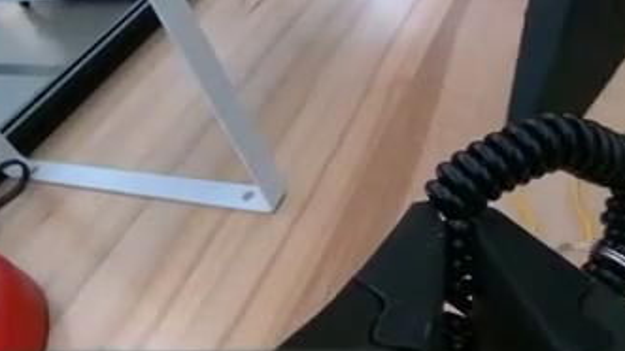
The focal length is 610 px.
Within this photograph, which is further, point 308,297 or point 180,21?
point 308,297

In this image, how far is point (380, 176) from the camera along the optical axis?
297mm

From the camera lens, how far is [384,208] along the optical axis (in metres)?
0.28

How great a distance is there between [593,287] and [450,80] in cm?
27.2

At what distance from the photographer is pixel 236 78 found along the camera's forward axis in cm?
41.1

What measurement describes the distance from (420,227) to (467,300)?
0.01m

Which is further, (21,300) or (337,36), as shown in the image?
(337,36)

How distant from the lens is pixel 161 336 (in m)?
0.28

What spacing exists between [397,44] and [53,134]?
242 mm

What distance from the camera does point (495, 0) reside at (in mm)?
369

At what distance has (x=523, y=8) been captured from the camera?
1.161 feet

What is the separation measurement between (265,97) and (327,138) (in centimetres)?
6.9

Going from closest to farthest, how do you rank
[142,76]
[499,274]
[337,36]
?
[499,274] → [337,36] → [142,76]

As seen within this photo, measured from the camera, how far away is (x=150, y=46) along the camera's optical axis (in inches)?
19.44

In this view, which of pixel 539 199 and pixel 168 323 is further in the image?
pixel 168 323

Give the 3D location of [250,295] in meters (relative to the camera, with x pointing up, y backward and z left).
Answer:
(-0.051, -0.276, 0.026)

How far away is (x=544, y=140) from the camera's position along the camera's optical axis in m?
0.10

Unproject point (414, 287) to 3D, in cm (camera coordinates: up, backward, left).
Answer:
(-1.3, -7.4, -1.2)

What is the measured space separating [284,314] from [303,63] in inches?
7.41

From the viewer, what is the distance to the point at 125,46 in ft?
1.61

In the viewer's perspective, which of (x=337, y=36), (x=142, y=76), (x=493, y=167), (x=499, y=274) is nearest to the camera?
(x=499, y=274)

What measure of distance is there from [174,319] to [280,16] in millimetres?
253

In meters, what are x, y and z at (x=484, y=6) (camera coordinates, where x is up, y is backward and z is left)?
(0.106, -0.368, -0.108)
